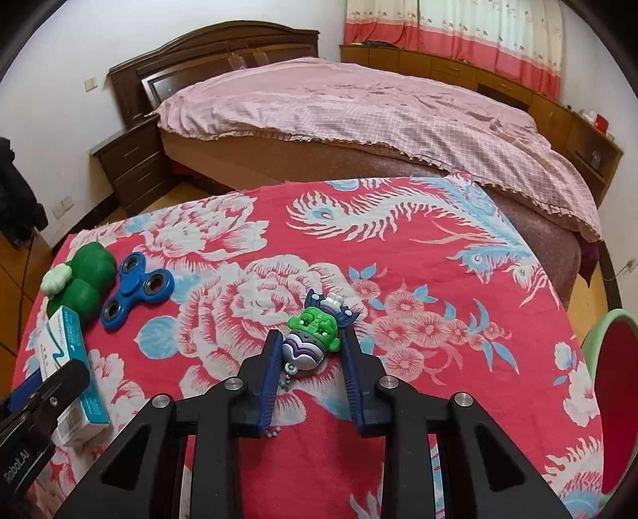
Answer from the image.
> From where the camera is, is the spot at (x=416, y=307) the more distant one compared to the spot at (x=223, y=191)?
No.
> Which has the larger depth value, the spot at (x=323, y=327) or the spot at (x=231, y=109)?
the spot at (x=231, y=109)
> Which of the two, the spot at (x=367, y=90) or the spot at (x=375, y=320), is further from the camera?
My answer is the spot at (x=367, y=90).
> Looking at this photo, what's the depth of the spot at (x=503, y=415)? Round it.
Close to 9 cm.
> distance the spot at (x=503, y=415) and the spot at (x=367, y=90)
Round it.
I'd say 118 cm.
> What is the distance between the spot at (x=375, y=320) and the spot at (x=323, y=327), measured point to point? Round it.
About 3 cm.
